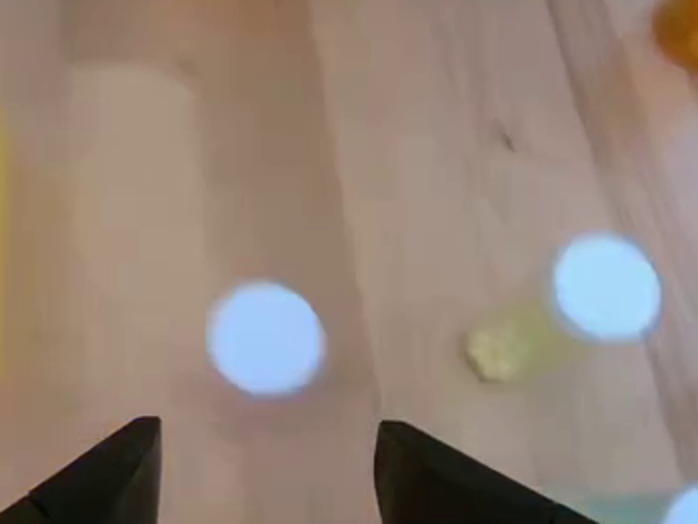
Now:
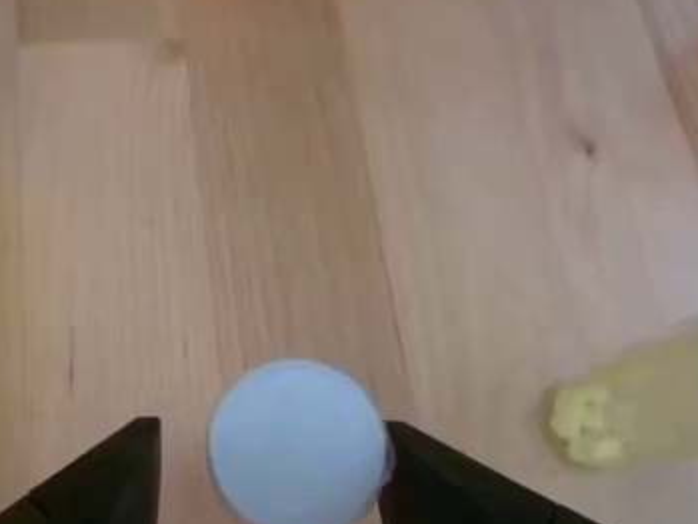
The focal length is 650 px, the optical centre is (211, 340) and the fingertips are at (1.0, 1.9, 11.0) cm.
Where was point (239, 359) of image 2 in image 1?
[233, 295]
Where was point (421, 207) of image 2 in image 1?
[374, 189]
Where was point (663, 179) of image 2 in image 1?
[565, 169]
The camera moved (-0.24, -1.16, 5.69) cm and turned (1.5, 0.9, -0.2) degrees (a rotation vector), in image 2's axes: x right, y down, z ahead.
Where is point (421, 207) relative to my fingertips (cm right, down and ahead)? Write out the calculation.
Match in image 1: (374, 189)
Lens distortion: small
With the camera's turn undone = (374, 189) rotated by (-1.5, -0.9, 0.2) degrees = (363, 208)
Disparity in x = 363 − 421 = -58 px
Pixels from centre = 363 − 211 = 152 px
Depth = (focal length × move right − pixels from centre × move ahead) ÷ disparity = (650 × (-0.24) − 152 × 5.69) ÷ (-58) = (-156 − 864.88) ÷ (-58) = -1020.88 ÷ (-58) = 17.6 cm
Right of the camera = (x − centre x) × depth ÷ focal length = (421 − 211) × 17.6 ÷ 650 = 5.7 cm
Down from the camera = (y − centre y) × depth ÷ focal length = (207 − 340) × 17.6 ÷ 650 = -3.6 cm
From the fingertips = (right, down, depth) − fingertips = (5.7, -3.6, 17.6) − (1.0, 1.9, 11.0) = (4.7, -5.5, 6.6) cm
Between the fingers? no
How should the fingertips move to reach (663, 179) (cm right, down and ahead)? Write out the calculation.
Match in image 1: (565, 169)
Lens distortion: small
With the camera's turn undone = (565, 169) rotated by (-1.5, -0.9, 0.2) degrees = (550, 190)
Disparity in x = 550 − 663 = -113 px
Pixels from centre = 550 − 211 = 339 px
Depth = (focal length × move right − pixels from centre × move ahead) ÷ disparity = (650 × (-0.24) − 339 × 5.69) ÷ (-113) = (-156 − 1928.91) ÷ (-113) = -2084.91 ÷ (-113) = 18.5 cm
Right of the camera ≈ 13.0 cm
Down from the camera ≈ -4.7 cm
From the fingertips = (right, down, depth) − fingertips = (13.0, -4.7, 18.5) − (1.0, 1.9, 11.0) = (12.0, -6.6, 7.5) cm
Between the fingers? no
